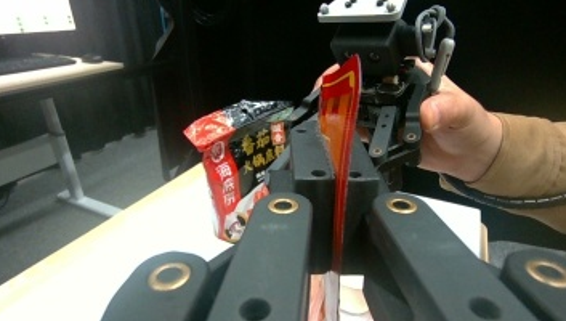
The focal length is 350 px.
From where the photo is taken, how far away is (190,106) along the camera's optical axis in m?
1.587

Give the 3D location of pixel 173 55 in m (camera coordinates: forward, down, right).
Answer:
(1.542, -0.457, -0.472)

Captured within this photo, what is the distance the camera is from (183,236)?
539 millimetres

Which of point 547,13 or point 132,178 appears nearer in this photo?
point 547,13

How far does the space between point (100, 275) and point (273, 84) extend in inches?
42.69

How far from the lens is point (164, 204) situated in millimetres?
626

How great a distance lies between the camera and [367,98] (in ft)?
0.800

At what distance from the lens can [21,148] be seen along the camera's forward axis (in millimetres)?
1628

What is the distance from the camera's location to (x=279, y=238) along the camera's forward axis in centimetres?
6.7

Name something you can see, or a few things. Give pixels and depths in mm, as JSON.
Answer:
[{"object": "pouch", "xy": [337, 135], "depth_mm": 93}]

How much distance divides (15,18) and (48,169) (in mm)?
1045

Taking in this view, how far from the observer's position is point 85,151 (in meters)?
2.430

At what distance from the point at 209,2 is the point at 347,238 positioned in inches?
60.07

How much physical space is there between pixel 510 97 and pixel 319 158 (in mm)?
1205

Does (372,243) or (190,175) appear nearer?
(372,243)

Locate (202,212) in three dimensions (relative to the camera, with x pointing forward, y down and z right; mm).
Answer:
(596, 89, -135)

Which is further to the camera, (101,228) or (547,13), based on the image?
(547,13)

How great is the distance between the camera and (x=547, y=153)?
315 mm
